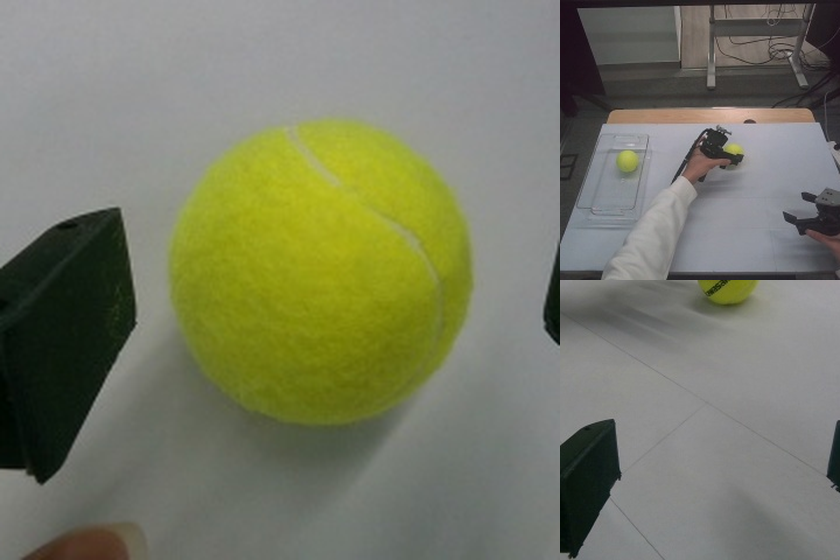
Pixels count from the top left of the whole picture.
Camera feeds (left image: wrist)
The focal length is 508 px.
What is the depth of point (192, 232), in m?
0.10
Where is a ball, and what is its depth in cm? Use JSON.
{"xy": [321, 271], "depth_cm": 8.5}
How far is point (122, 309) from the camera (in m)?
0.09
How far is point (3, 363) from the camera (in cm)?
6.5
